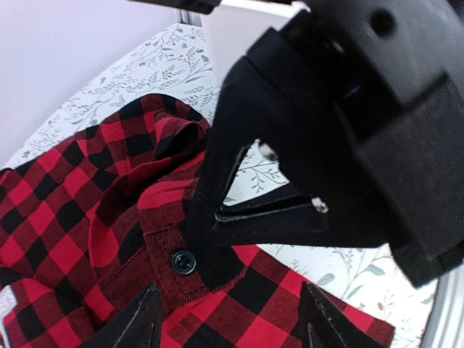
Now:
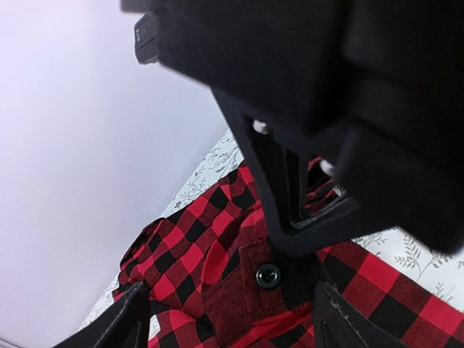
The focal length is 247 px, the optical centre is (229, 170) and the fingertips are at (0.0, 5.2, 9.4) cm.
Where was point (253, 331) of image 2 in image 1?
[172, 315]
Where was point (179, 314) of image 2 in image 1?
[34, 283]
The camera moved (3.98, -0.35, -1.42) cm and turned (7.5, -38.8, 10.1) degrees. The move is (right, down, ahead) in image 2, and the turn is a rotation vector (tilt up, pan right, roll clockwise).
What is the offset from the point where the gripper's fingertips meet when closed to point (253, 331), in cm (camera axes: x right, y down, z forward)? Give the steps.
Same point in image 1: (172, 315)
Lens distortion: significant, but it mostly cancels in the depth
With the camera's turn undone = (172, 315) rotated by (-7.5, 38.8, -10.1) degrees = (390, 379)
Shift in x = 390 − 253 = 137 px
Pixels from centre = 390 − 229 = 161 px
Depth = (focal length × move right − pixels from centre × move ahead) ÷ shift = (247 × 3.98 − 161 × (-1.42)) ÷ 137 = (983.06 − (-228.62)) ÷ 137 = 1211.68 ÷ 137 = 8.8 cm
Right of the camera ≈ 1.0 cm
Down from the camera ≈ 6.7 cm
Offset = (right, down, depth) − fingertips = (1.0, 6.7, 8.8) − (0.0, 5.2, 9.4) = (1.0, 1.5, -0.6) cm
Is that point where the fingertips would close? maybe
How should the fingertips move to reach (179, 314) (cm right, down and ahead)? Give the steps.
Same point in image 1: (34, 283)
Lens distortion: too large to triangulate
Estimated depth ≈ 29.9 cm
Right of the camera ≈ -7.0 cm
Down from the camera ≈ 19.9 cm
Offset = (right, down, depth) − fingertips = (-7.0, 19.9, 29.9) − (0.0, 5.2, 9.4) = (-7.0, 14.7, 20.5) cm
Is that point where the fingertips would close? no
